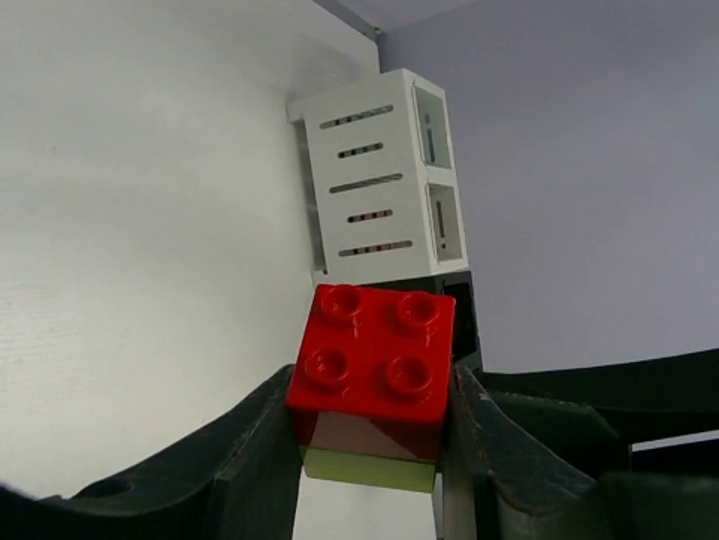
the spot at pixel (x=20, y=256) or the lime-green brick @ (x=368, y=468) farther away: the spot at pixel (x=20, y=256)
the spot at pixel (x=286, y=428) or the spot at pixel (x=127, y=66) farther away: the spot at pixel (x=127, y=66)
the spot at pixel (x=278, y=431) or the spot at pixel (x=591, y=234) farther away: the spot at pixel (x=591, y=234)
the spot at pixel (x=477, y=386) camera range: 4.9 inches
point-to-point distance the spot at pixel (x=20, y=256)–the lime-green brick @ (x=368, y=468): 11.5 inches
measured depth of the spot at pixel (x=432, y=400): 4.4 inches
